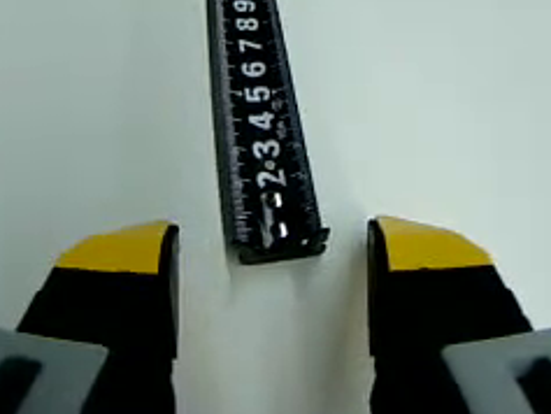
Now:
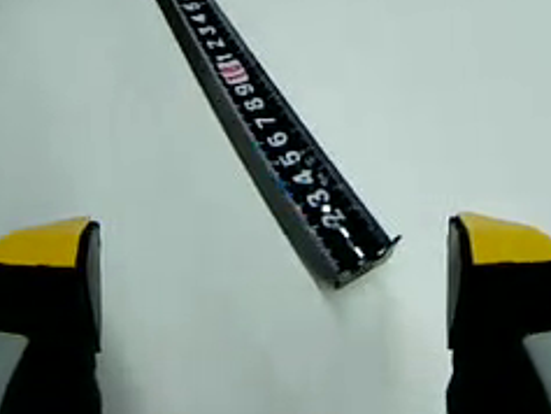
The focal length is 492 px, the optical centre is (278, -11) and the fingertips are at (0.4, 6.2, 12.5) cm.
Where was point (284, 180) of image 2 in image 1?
[237, 115]
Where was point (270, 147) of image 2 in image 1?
[241, 75]
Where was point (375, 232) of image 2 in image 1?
[310, 214]
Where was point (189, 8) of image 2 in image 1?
out of view
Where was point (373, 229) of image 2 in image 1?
[309, 209]
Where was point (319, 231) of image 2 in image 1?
[247, 187]
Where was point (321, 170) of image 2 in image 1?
[284, 119]
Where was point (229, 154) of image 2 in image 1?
[199, 72]
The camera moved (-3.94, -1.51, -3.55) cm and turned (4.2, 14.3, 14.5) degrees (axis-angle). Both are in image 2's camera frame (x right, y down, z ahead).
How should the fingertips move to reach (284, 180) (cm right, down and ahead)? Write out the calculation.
In image 1: (237, 115)
Lens distortion: small
Corrected for the turn = (237, 115) rotated by (-4.2, -14.3, -14.5) degrees = (148, 184)
Shift in x = 148 - 284 = -136 px
Pixels from centre = 148 - 278 = -130 px
Depth = (focal length * move right - pixels from centre * move ahead) / shift = (492 * (-3.94) - (-130) * (-3.55)) / (-136) = (-1938.48 - 461.5) / (-136) = -2399.98 / (-136) = 17.6 cm
Right of the camera ~ 0.2 cm
Down from the camera ~ 7.2 cm
From the fingertips = (right, down, depth) - fingertips = (0.2, 7.2, 17.6) - (0.4, 6.2, 12.5) = (-0.2, 1.0, 5.1) cm
Between the fingers? no
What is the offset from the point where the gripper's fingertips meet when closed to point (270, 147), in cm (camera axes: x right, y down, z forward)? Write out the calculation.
In image 1: (241, 75)
Lens distortion: small
Corrected for the turn = (241, 75) rotated by (-4.2, -14.3, -14.5) degrees = (142, 141)
Shift in x = 142 - 270 = -128 px
Pixels from centre = 142 - 278 = -136 px
Depth = (focal length * move right - pixels from centre * move ahead) / shift = (492 * (-3.94) - (-136) * (-3.55)) / (-128) = (-1938.48 - 482.8) / (-128) = -2421.28 / (-128) = 18.9 cm
Right of the camera ~ -0.3 cm
Down from the camera ~ 6.3 cm
From the fingertips = (right, down, depth) - fingertips = (-0.3, 6.3, 18.9) - (0.4, 6.2, 12.5) = (-0.7, 0.1, 6.4) cm
Between the fingers? no
